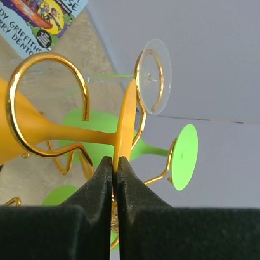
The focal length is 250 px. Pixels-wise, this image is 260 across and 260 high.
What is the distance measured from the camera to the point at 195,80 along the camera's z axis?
0.621m

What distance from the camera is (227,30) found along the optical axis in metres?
0.488

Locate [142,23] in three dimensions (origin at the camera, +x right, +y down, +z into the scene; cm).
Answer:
(2.8, -23.2, 54.5)

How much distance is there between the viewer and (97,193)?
87mm

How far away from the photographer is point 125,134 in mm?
152

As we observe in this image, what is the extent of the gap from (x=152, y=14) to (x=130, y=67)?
172 millimetres

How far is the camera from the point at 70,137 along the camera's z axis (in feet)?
0.499

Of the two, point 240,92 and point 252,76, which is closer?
point 252,76

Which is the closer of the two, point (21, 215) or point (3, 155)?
point (21, 215)

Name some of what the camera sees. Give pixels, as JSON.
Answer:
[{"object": "clear glass", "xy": [153, 77]}]

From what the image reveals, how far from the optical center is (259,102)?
0.600 m

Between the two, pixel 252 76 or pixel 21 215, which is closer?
pixel 21 215

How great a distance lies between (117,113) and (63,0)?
318mm

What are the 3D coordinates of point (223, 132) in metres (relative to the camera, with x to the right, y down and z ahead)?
(0.249, 0.008, 0.678)

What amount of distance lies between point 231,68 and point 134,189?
536 millimetres

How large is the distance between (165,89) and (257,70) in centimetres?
40.2

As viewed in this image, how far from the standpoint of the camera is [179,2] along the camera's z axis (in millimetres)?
477

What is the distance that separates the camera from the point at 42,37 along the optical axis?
16.95 inches
